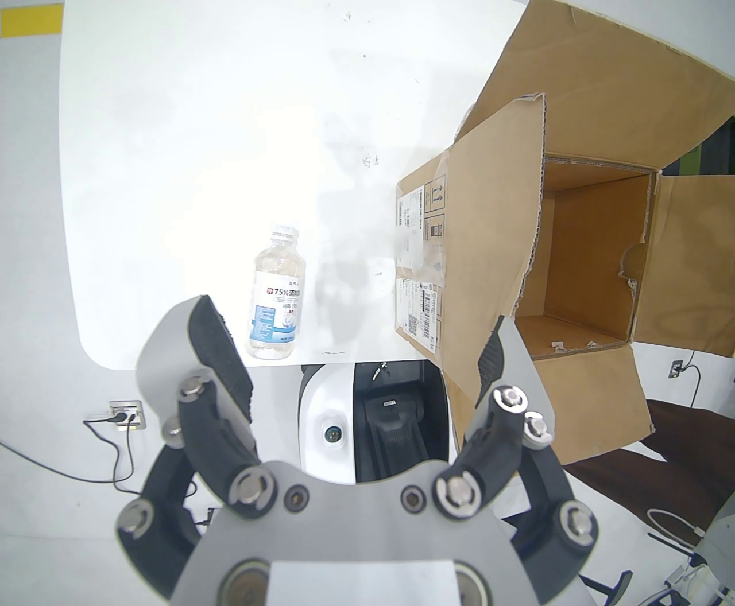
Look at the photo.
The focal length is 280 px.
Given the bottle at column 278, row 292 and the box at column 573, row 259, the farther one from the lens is the box.
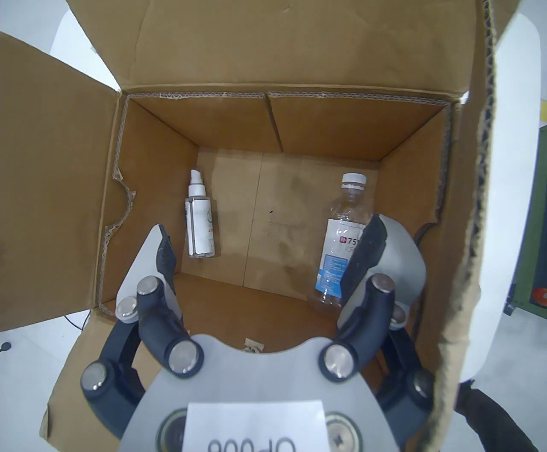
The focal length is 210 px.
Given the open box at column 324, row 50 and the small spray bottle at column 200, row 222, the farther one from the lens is the small spray bottle.
